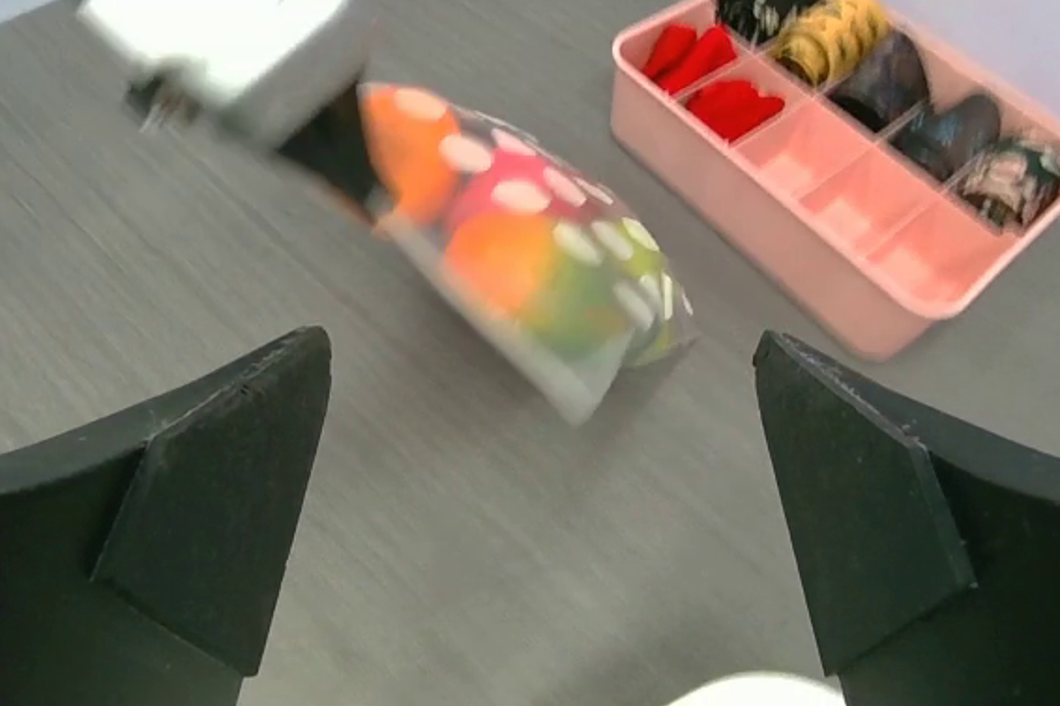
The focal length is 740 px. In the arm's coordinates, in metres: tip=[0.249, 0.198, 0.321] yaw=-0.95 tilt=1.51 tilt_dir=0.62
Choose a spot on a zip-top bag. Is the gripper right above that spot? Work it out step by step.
Zip-top bag: pixel (515, 251)
Where the gripper would land: (511, 624)
Error right in the image ≈ -0.006 m
Error up in the image ≈ 0.132 m
Image right, in the arm's axes = (cos(yaw), sin(yaw)) = (cos(-0.95), sin(-0.95)) = (0.582, -0.813)
Image up, in the arm's axes = (-sin(yaw), cos(yaw)) = (0.813, 0.582)
Move = error right × image right + error up × image up = -0.006 × (0.582, -0.813) + 0.132 × (0.813, 0.582) = (0.104, 0.082) m
Target = tip + move = (0.249, 0.198) + (0.104, 0.082) = (0.353, 0.280) m
Length of the move = √(0.104² + 0.082²) = 0.132 m
Lined up (within 0.02 m)? 0.132 ≥ 0.02, so no
